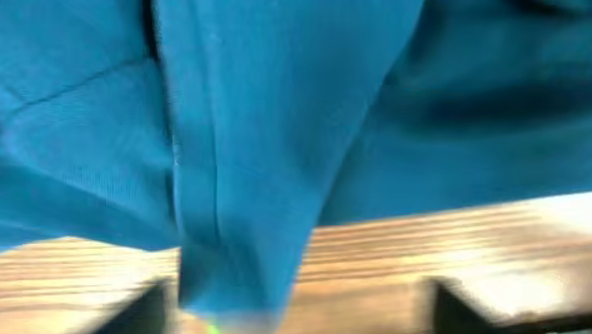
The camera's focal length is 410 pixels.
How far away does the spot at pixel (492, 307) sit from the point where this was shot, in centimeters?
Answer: 38.9
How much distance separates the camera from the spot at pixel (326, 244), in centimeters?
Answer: 31.3
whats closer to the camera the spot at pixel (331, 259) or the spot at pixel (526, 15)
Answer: spot at pixel (526, 15)
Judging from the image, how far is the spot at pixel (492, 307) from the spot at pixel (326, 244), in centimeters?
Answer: 19.7
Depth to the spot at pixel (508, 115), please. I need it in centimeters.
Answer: 23.1
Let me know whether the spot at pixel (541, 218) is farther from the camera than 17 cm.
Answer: Yes.
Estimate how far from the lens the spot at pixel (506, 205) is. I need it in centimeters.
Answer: 30.9
